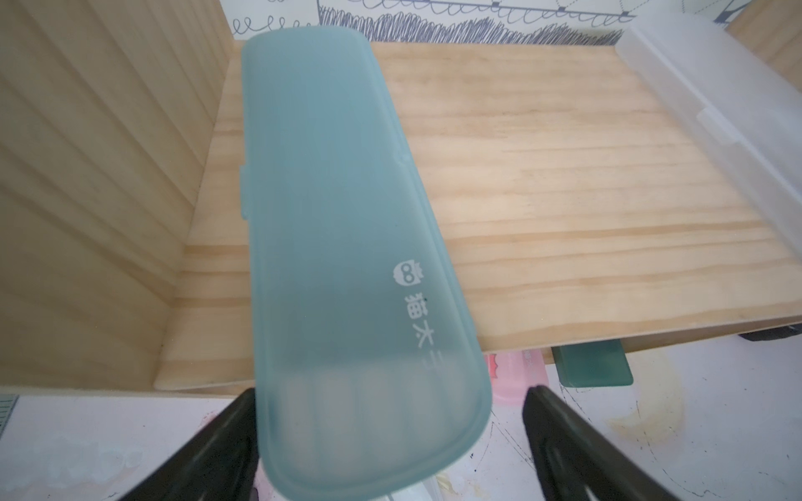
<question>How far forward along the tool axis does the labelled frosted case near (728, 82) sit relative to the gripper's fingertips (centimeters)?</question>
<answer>14.0 cm.</answer>
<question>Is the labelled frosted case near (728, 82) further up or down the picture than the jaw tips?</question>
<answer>Up.</answer>
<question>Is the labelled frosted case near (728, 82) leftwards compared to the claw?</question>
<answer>No.</answer>
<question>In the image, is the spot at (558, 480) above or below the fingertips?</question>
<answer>Below.</answer>
